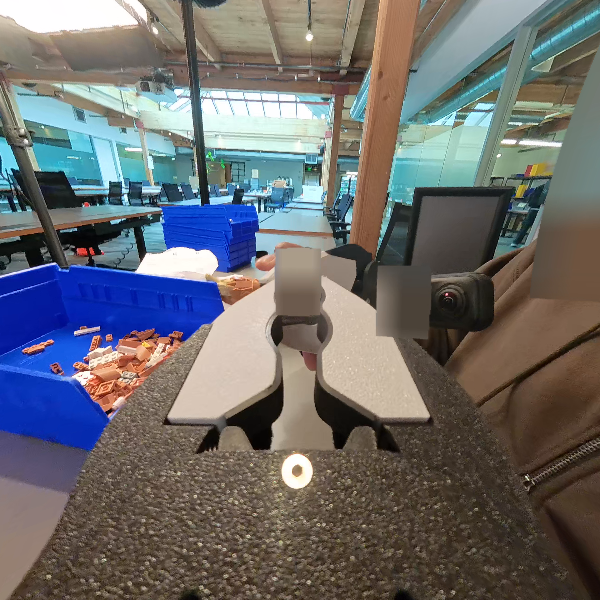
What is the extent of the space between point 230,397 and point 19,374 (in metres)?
0.22

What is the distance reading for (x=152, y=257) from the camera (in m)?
0.70

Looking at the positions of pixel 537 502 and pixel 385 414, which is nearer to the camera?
pixel 385 414

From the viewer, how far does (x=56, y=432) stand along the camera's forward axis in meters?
0.23

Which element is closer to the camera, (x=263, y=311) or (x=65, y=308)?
(x=263, y=311)

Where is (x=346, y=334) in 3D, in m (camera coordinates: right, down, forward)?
(0.016, 0.012, 0.089)

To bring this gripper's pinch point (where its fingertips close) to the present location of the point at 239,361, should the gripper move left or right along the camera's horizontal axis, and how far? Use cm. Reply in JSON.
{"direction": "left", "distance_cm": 1.8}

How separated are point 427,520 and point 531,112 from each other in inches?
245.91

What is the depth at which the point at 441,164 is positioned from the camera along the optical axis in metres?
3.40

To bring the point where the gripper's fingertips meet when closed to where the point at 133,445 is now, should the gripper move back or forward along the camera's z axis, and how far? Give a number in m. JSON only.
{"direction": "back", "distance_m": 0.087}

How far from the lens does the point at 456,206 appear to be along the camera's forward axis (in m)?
0.75

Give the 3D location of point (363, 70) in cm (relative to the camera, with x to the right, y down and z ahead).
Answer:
(120.1, -436.3, 477.9)

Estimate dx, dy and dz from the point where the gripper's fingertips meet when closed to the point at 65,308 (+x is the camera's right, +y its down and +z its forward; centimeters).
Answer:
(-39.0, 2.4, 27.6)

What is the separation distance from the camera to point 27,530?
7.11 inches

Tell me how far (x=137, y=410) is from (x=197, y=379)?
16 millimetres

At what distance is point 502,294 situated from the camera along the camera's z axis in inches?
12.86

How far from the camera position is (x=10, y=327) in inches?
13.91

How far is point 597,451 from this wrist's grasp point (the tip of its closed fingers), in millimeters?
233

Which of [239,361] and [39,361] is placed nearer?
[239,361]

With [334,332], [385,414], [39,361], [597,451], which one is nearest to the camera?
[385,414]

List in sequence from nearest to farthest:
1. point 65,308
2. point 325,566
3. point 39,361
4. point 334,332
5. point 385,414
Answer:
point 325,566
point 385,414
point 334,332
point 39,361
point 65,308

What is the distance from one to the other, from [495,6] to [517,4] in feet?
1.38

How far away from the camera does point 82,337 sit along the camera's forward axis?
39.3 cm

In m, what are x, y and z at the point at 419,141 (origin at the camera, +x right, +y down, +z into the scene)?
(1.938, -2.584, 4.093)

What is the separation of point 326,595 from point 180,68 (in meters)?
7.17

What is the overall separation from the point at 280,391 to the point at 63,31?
0.92m

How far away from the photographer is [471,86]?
3.56m
